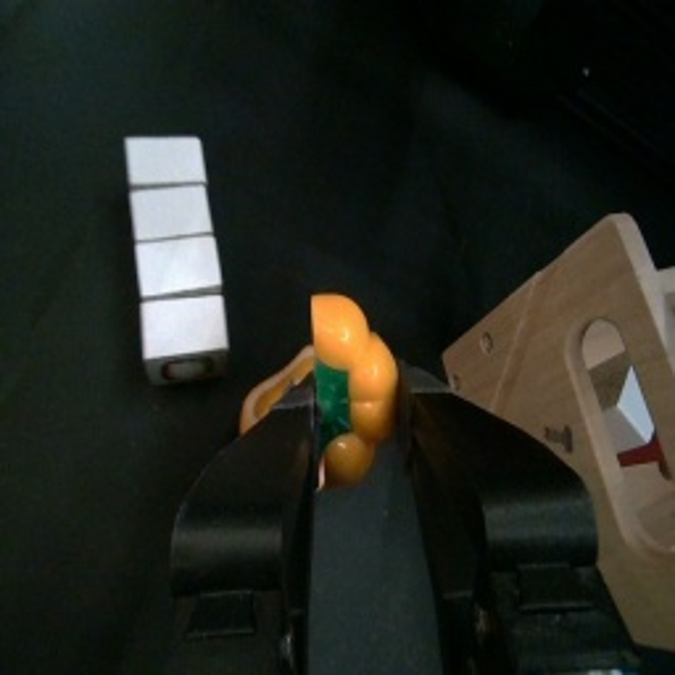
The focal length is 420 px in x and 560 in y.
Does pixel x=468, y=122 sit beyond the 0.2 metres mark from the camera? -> Yep.
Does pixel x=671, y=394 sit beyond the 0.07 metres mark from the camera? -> Yep.
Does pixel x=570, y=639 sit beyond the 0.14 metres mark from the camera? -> Nope.
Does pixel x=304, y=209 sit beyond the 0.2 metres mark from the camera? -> Yep.
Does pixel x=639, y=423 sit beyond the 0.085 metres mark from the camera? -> Yep.
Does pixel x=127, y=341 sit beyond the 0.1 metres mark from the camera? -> Yep.
